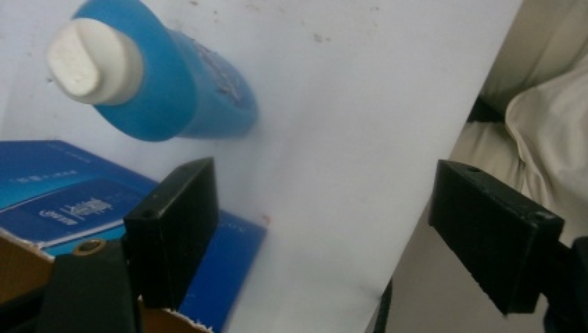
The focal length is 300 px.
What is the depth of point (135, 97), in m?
0.13
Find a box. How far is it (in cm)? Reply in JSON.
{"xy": [70, 193], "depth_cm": 22.3}
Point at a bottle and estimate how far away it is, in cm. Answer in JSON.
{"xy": [165, 90], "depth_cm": 13.7}
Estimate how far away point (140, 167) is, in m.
0.32
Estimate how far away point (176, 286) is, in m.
0.08
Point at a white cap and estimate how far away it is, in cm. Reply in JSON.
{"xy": [94, 60], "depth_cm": 10.9}
